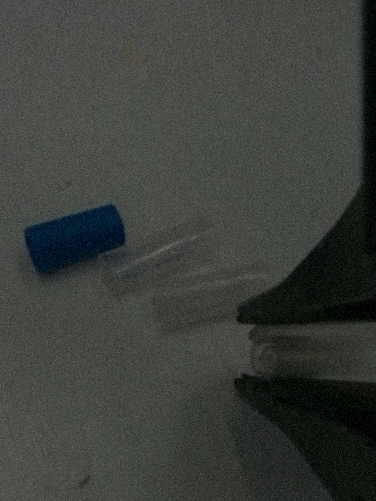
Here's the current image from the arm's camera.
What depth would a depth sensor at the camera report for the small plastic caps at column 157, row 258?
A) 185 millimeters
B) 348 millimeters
A) 185 millimeters
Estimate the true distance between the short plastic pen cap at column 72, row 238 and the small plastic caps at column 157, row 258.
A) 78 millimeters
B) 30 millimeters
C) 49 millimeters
B) 30 millimeters
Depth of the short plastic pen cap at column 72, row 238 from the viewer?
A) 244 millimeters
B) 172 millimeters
B) 172 millimeters
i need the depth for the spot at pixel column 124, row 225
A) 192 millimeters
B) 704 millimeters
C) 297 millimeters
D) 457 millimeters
A) 192 millimeters
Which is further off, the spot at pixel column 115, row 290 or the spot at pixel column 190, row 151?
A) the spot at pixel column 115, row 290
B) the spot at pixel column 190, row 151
B) the spot at pixel column 190, row 151
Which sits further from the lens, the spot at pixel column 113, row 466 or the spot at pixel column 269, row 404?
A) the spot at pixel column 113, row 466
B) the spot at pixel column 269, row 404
A) the spot at pixel column 113, row 466
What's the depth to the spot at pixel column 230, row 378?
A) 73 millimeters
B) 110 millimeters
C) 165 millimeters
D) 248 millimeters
C) 165 millimeters
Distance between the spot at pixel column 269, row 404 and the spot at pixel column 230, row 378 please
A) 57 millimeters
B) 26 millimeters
A) 57 millimeters
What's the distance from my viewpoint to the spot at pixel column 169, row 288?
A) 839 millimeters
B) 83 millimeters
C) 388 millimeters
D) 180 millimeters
D) 180 millimeters
